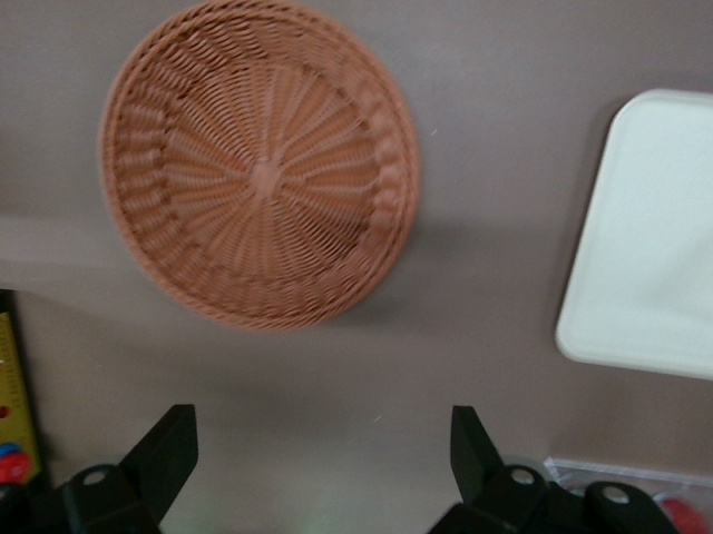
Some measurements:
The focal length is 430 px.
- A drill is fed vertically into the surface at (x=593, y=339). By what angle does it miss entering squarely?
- roughly 2 deg
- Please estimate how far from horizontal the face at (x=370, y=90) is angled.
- roughly 57 deg
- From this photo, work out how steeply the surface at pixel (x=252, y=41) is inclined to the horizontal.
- roughly 59 deg
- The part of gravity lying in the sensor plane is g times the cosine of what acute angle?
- roughly 72 deg
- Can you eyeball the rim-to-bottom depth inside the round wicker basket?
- roughly 46 mm
